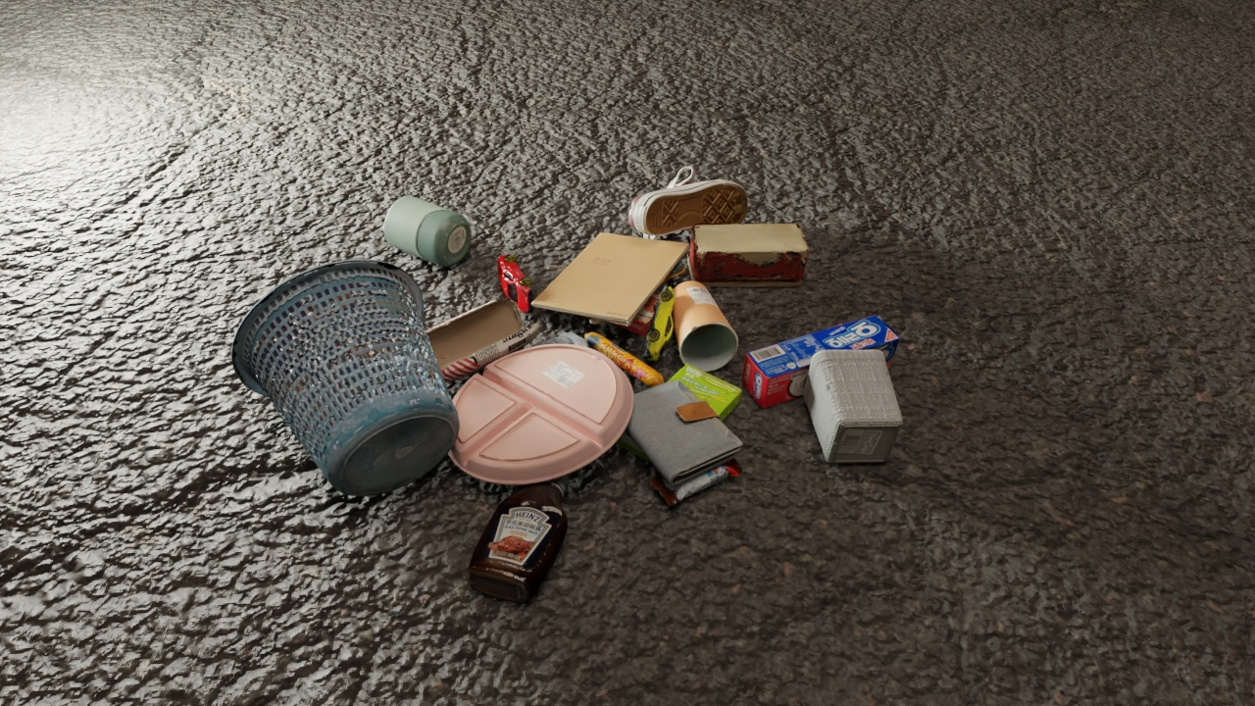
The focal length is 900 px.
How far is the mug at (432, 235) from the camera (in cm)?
134.9
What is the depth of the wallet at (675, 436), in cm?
104.3
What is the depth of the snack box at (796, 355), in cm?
116.8
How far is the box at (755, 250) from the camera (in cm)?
133.5
